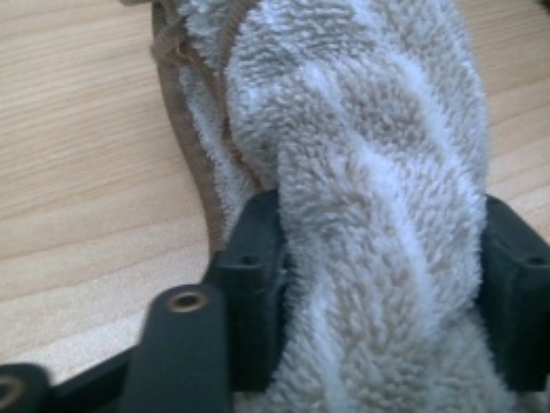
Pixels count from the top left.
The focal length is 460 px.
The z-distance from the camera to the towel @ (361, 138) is 83 mm.
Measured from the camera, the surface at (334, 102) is 84 mm away.
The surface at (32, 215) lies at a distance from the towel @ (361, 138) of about 110 mm.
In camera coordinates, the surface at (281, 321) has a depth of 81 mm.
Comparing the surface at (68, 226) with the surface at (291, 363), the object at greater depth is the surface at (68, 226).
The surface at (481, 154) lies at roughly 86 mm from the camera.
